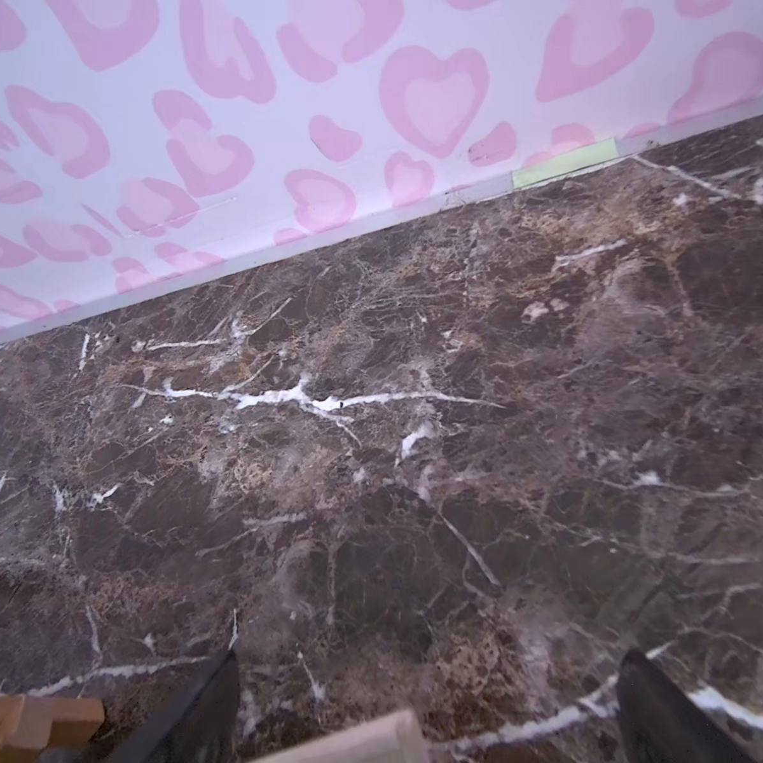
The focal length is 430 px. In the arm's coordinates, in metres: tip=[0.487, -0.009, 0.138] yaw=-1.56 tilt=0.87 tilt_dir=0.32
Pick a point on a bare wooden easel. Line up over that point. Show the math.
Bare wooden easel: pixel (2, 729)
Going straight down, the gripper lands at: (525, 588)
Error right in the picture ≈ -0.259 m
Error up in the picture ≈ -0.065 m
Picture right, in the arm's axes = (cos(yaw), sin(yaw)) = (cos(-1.56), sin(-1.56)) = (0.011, -1.000)
Picture up, in the arm's axes = (-sin(yaw), cos(yaw)) = (1.000, 0.011)
Move = error right · picture right + error up · picture up = -0.259 · (0.011, -1.000) + (-0.065) · (1.000, 0.011) = (-0.068, 0.258) m
Goal = tip + move = (0.487, -0.009) + (-0.068, 0.258) = (0.419, 0.249) m
Distance to move = √((-0.068)² + 0.258²) = 0.267 m
Already lined up (within 0.02 m)? 0.267 ≥ 0.02, so no
